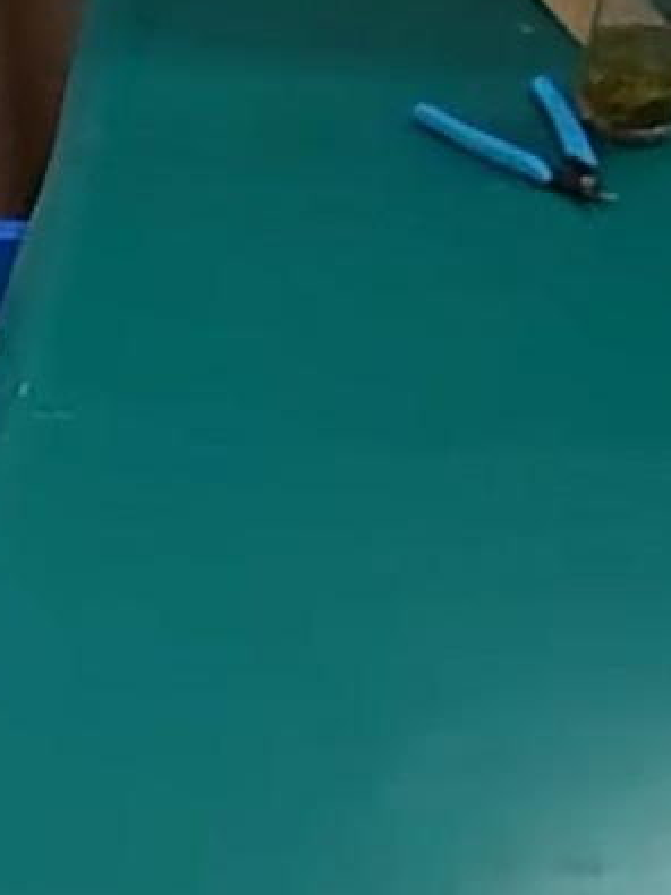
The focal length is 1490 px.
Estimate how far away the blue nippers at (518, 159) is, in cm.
85.2
